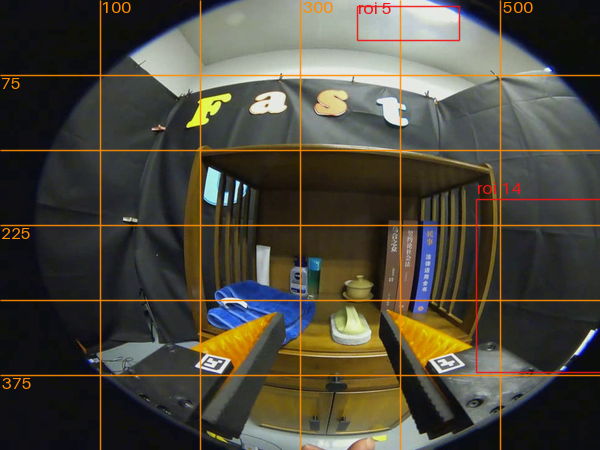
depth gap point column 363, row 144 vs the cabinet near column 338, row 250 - 392 mm.
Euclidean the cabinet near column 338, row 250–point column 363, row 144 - 750 mm.
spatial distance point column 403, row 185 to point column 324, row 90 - 1127 mm.
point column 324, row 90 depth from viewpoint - 1085 mm.
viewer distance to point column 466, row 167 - 260 mm.
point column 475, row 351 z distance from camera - 45 mm.
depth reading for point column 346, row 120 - 1034 mm.
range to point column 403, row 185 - 455 mm.
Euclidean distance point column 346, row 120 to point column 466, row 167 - 968 mm.
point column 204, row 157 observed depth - 332 mm.
